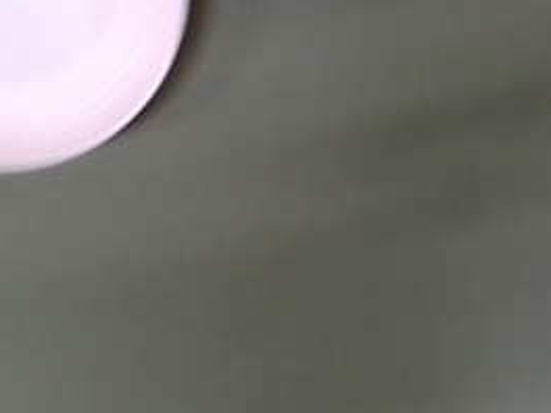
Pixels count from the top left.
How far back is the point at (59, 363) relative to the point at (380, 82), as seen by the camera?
11 cm.
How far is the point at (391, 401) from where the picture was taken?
48 cm.
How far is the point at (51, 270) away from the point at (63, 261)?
1 cm.
